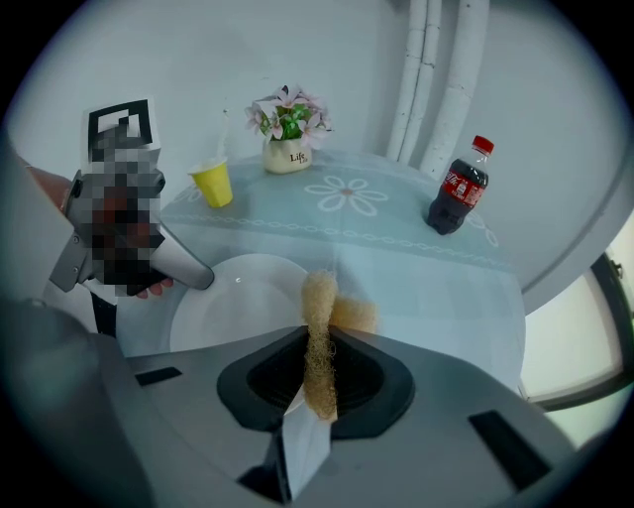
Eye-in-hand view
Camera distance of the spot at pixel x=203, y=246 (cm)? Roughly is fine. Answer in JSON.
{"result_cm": 18}
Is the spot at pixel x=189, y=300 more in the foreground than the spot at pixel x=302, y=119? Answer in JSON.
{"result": true}
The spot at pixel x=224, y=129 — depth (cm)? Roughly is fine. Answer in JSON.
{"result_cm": 44}
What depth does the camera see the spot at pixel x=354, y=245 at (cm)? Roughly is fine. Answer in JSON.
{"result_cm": 19}
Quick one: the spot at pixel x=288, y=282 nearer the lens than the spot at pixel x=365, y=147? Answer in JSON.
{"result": true}
